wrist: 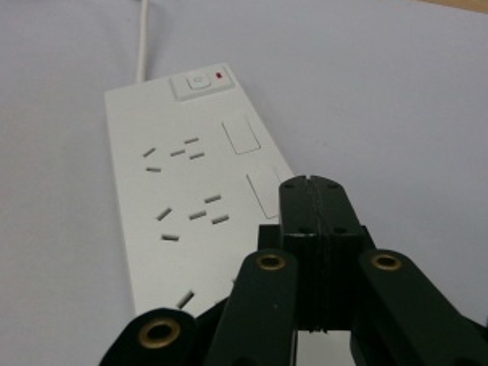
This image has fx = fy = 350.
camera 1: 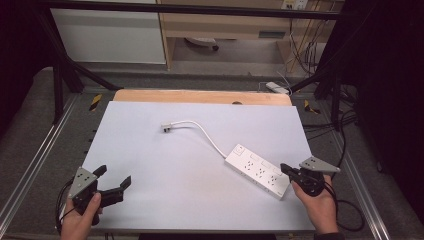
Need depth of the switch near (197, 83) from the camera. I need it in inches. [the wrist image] roughly 9.0in
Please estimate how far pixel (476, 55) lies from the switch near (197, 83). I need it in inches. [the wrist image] roughly 8.9in
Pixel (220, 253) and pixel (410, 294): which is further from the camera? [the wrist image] pixel (220, 253)
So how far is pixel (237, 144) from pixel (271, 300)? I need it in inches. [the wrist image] roughly 5.4in
